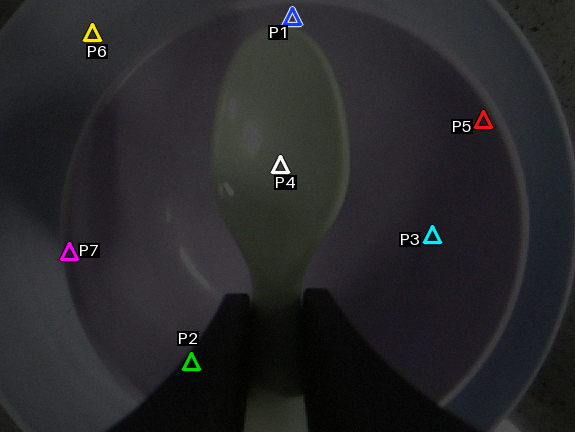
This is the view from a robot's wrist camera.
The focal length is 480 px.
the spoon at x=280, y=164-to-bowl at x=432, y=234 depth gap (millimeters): 56
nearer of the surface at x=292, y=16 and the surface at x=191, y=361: surface at x=191, y=361
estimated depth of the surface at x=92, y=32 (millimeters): 173
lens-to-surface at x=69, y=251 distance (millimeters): 148
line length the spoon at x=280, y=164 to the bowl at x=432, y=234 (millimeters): 81
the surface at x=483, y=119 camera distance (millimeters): 154
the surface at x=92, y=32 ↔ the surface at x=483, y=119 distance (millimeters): 138
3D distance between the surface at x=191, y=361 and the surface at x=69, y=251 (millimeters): 82
